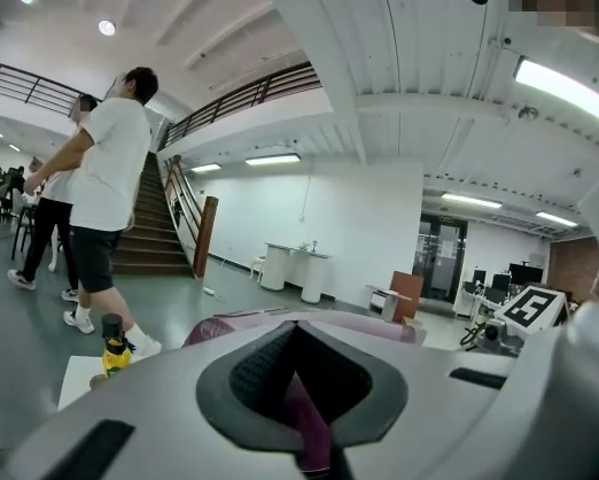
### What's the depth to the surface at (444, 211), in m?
approx. 3.474m

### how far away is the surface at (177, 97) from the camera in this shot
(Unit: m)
approx. 4.119m

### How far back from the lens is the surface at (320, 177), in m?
approx. 3.083m

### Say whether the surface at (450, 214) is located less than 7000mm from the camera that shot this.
yep

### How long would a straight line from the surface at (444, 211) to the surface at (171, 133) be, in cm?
approx. 793.8cm

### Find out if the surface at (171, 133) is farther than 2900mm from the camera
yep

